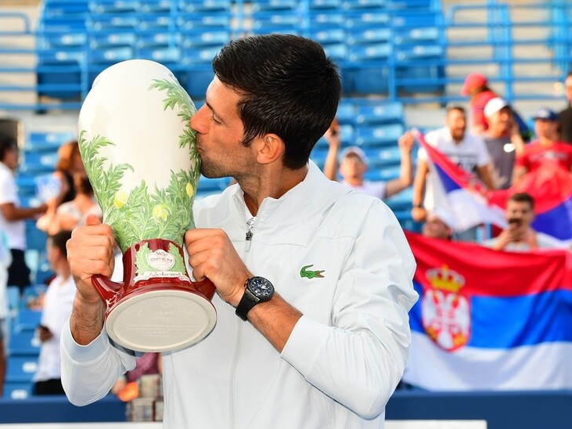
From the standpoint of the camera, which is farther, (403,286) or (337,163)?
(337,163)

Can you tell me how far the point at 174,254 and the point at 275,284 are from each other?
9.6 inches

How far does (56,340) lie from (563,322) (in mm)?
2922

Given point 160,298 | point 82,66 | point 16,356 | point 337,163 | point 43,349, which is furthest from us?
point 82,66

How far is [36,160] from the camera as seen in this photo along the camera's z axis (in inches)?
425

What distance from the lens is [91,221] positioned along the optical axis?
6.88ft

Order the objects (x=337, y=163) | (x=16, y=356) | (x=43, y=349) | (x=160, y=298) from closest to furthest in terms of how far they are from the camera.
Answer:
(x=160, y=298)
(x=43, y=349)
(x=16, y=356)
(x=337, y=163)

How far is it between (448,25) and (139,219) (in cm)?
970

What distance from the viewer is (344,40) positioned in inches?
502

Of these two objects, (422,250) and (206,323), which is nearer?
(206,323)

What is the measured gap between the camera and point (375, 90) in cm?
1253

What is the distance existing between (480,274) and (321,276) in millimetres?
4400

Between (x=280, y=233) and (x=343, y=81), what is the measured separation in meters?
9.96

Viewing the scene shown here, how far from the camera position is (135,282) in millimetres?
2011

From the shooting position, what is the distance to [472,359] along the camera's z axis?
20.8 ft

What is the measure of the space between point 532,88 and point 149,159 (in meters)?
11.5

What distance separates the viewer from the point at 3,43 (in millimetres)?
13749

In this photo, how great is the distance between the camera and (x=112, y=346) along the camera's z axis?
2288mm

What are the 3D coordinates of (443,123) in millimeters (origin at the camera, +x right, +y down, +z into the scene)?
(1651, -957, 11514)

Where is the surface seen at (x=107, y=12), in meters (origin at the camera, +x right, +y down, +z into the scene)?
(-2.29, -2.59, 13.94)

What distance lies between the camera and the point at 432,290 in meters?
6.34

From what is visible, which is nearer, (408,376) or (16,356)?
(408,376)

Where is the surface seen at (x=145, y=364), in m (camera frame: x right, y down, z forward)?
(-0.69, 0.74, 5.35)
